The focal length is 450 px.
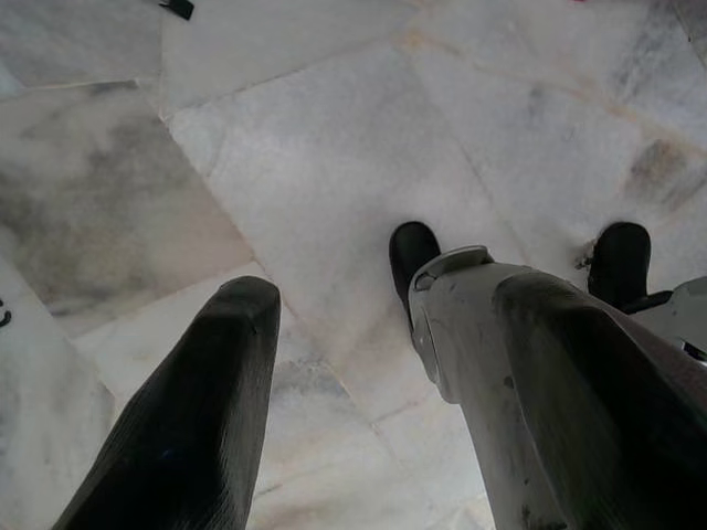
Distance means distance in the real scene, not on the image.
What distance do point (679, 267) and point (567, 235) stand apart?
16.5 centimetres

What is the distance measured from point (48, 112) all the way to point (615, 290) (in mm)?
797

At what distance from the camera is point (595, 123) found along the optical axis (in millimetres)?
601

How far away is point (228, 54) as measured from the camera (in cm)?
59.1

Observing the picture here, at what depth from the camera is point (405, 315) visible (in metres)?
0.637

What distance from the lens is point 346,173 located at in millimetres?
612

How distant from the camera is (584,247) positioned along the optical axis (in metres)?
0.624

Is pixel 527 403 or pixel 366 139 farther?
pixel 366 139

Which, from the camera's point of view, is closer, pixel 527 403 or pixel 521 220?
pixel 527 403

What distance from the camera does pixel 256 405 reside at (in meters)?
0.076

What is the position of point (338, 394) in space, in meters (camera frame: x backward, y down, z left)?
(-0.655, 0.191, 0.030)

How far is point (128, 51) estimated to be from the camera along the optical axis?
59.1 centimetres

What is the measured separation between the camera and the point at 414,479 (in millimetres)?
671

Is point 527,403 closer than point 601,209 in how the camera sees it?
Yes

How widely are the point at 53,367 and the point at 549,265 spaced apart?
0.738 meters

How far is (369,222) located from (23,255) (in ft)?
1.634

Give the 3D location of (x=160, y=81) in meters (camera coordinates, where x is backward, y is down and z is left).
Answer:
(-0.596, -0.245, 0.266)

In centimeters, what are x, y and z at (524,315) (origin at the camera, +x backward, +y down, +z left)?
(-8.6, 1.0, -3.2)

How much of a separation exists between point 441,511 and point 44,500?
0.616 metres

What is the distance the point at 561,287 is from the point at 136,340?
67.8 cm

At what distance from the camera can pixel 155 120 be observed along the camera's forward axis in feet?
1.981
